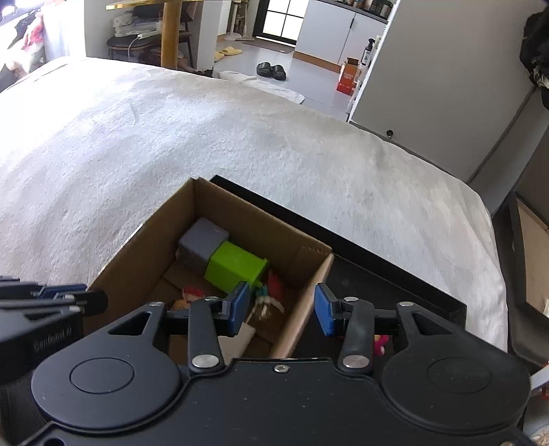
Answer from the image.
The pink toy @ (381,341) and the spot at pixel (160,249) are 0.23 metres apart.
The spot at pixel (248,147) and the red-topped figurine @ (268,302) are 0.31 metres apart.
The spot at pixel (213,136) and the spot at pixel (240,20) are 2.91 metres apart.
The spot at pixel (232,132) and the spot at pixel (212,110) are 0.09 metres apart.
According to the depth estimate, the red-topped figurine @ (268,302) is 0.23 metres from the camera.
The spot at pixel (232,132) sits 0.47 metres from the camera.
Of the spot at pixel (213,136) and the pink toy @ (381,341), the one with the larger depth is the spot at pixel (213,136).
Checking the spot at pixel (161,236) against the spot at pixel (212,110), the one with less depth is the spot at pixel (161,236).
